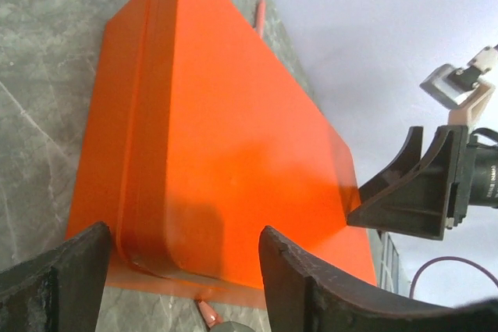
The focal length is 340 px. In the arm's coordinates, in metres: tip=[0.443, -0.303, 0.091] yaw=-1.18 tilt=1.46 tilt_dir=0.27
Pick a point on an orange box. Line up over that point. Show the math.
Orange box: pixel (218, 159)
Spot straight below the gripper: (186, 229)
Error right in the image ≈ 0.018 m
Error up in the image ≈ 0.043 m
Image right, in the arm's axes = (cos(yaw), sin(yaw)) = (cos(-1.18), sin(-1.18)) = (0.381, -0.925)
Image up, in the arm's axes = (-sin(yaw), cos(yaw)) = (0.925, 0.381)
Move = error right * image right + error up * image up = 0.018 * (0.381, -0.925) + 0.043 * (0.925, 0.381) = (0.047, 0.000) m
Target = tip + move = (0.443, -0.303) + (0.047, 0.000) = (0.490, -0.303) m
Length of the move = sqrt(0.047^2 + 0.000^2) = 0.047 m
Lined up before the move (within 0.02 m)? 0.047 >= 0.02, so no
